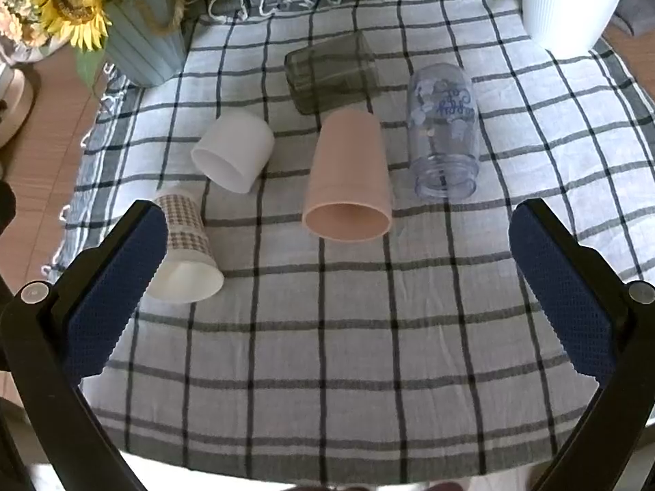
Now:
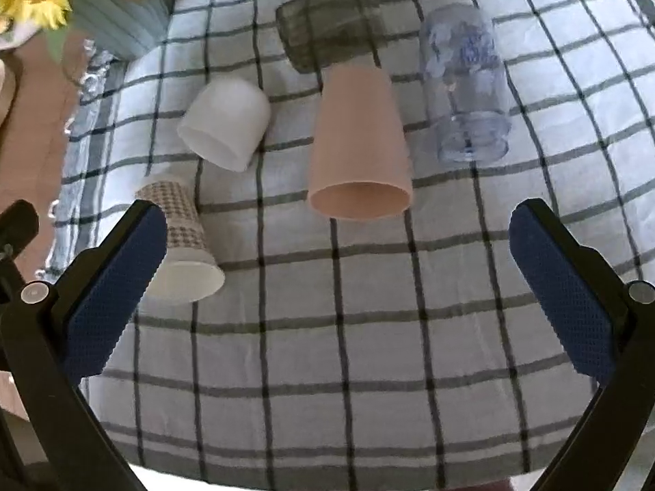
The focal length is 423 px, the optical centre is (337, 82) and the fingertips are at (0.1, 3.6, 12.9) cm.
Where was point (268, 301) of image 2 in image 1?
[259, 306]
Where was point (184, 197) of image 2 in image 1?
[193, 209]
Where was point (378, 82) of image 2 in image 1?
[369, 124]
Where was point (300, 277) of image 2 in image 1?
[290, 286]
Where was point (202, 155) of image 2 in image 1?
[210, 176]
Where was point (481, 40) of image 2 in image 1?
[459, 94]
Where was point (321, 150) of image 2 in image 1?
[316, 177]
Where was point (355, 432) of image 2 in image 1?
[328, 425]
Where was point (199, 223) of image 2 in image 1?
[204, 232]
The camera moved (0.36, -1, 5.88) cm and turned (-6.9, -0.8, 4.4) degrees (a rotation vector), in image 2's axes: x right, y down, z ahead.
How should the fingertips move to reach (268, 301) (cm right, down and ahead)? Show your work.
Same point in image 1: (259, 306)
Lens distortion: too large to triangulate
Depth by eye ≈ 28.9 cm
Right of the camera ≈ -5.3 cm
Down from the camera ≈ 16.8 cm
From the fingertips = (right, down, depth) - fingertips = (-5.3, 16.8, 28.9) - (0.1, 3.6, 12.9) = (-5.4, 13.2, 16.0) cm
Would the fingertips close on that exact spot? no
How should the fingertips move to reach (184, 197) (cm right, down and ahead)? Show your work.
Same point in image 1: (193, 209)
Lens distortion: too large to triangulate
Depth by eye ≈ 32.2 cm
Right of the camera ≈ -12.6 cm
Down from the camera ≈ 9.4 cm
From the fingertips = (right, down, depth) - fingertips = (-12.6, 9.4, 32.2) - (0.1, 3.6, 12.9) = (-12.7, 5.8, 19.3) cm
Would the fingertips close on that exact spot? no
